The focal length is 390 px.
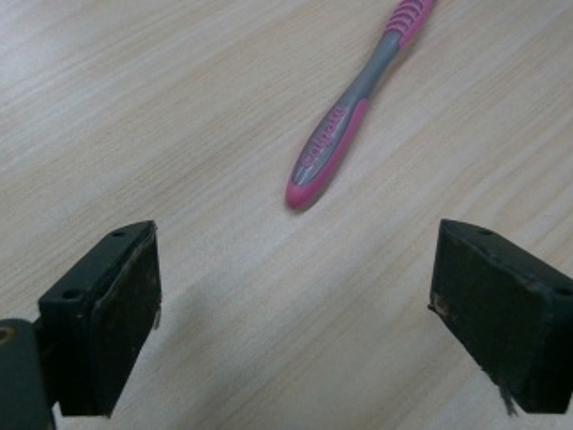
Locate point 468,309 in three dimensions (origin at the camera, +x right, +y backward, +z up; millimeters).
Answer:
(39, -85, -20)

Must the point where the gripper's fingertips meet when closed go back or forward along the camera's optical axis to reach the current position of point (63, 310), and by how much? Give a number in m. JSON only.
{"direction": "back", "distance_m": 0.053}

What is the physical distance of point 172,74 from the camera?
0.153m

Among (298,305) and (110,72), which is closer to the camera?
(298,305)

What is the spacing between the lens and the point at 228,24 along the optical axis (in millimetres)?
167

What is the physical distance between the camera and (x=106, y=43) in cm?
15.8

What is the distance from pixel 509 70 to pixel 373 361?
0.130m

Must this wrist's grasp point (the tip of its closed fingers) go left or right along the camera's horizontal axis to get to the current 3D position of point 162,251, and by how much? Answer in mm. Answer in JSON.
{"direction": "left", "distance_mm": 44}

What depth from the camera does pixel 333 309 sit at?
11.7 centimetres

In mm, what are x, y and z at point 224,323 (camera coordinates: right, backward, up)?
(-18, -113, -32)

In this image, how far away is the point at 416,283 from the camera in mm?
122

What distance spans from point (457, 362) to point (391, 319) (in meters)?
0.021

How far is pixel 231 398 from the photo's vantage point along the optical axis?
0.343 ft

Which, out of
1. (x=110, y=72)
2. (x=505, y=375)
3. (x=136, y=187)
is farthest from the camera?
(x=110, y=72)

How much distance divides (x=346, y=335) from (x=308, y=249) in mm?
28

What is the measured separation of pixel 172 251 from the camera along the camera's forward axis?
119 mm

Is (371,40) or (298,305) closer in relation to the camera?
(298,305)

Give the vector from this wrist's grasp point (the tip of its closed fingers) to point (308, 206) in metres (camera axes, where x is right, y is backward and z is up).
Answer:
(0.003, -0.018, 0.009)

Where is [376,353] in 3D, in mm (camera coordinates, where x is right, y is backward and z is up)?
(26, -112, -40)

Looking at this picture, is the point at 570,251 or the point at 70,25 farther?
the point at 70,25

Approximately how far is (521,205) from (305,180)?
7.4 cm

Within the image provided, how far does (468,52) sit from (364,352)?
5.14 inches

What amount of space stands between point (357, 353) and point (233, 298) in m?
0.039

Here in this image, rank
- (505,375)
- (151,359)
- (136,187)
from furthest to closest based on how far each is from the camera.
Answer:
(136,187), (151,359), (505,375)

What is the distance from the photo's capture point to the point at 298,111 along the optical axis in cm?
14.7

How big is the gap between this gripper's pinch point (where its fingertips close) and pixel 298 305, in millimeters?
21

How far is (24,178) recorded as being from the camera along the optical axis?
12.7 cm
